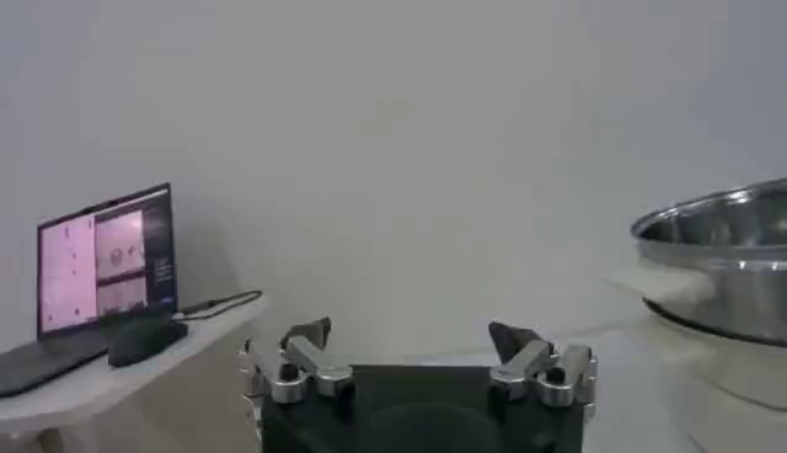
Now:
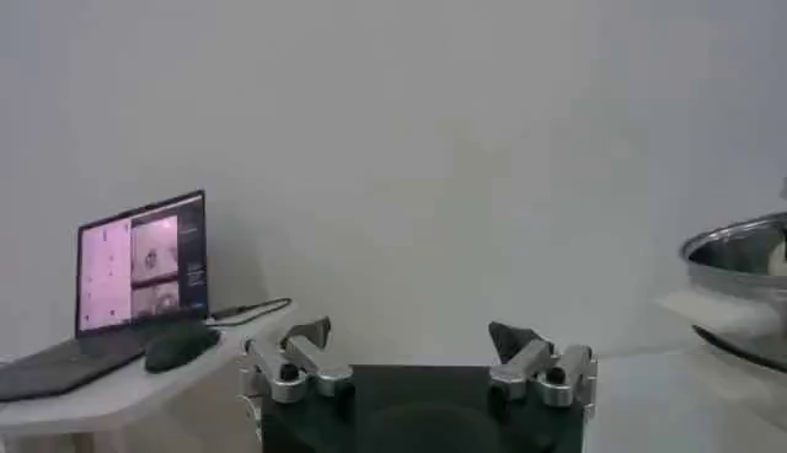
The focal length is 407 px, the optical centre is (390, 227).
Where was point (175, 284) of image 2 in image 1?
[142, 280]
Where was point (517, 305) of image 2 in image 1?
[486, 290]
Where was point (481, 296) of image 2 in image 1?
[451, 282]
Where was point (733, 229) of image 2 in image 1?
[680, 208]
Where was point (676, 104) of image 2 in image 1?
[632, 91]
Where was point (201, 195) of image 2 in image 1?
[166, 188]
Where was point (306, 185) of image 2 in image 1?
[275, 176]
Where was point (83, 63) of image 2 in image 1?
[35, 53]
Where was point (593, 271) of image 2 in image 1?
[557, 254]
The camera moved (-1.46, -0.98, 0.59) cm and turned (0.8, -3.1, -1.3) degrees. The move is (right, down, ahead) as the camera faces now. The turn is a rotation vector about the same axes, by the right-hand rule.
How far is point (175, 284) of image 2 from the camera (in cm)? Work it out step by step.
Same point in image 1: (142, 280)
Lens distortion: small
Corrected for the turn = (142, 280) rotated by (-0.8, 3.1, 1.3) degrees = (170, 279)
Parallax in x = 170 - 175 = -5 px, too small to triangulate
Estimated depth ≈ 77.9 cm
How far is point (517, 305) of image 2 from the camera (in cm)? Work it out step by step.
Same point in image 1: (486, 290)
Lens distortion: small
Corrected for the turn = (486, 290) rotated by (-0.8, 3.1, 1.3) degrees = (508, 299)
Parallax in x = 508 - 517 = -9 px, too small to triangulate
Estimated depth ≈ 72.8 cm
